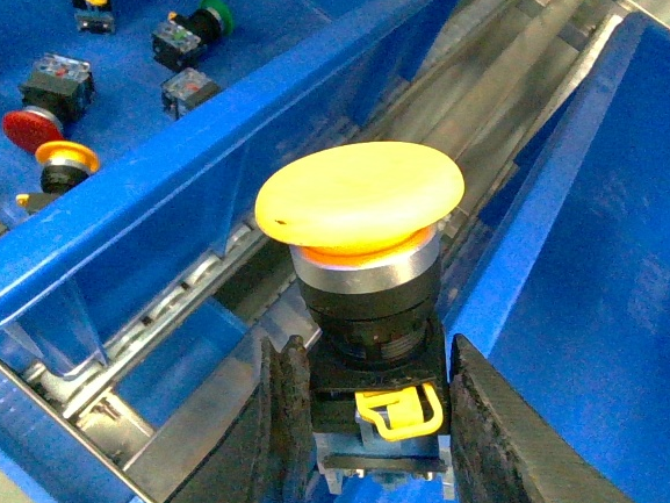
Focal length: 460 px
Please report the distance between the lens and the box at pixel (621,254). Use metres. 0.487 metres
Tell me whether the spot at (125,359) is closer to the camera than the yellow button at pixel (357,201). no
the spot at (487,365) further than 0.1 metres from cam no
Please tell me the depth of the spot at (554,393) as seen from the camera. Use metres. 0.360 metres
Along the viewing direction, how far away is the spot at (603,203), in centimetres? 49.3 centimetres
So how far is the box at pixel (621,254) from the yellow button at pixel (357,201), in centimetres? 51.0 centimetres
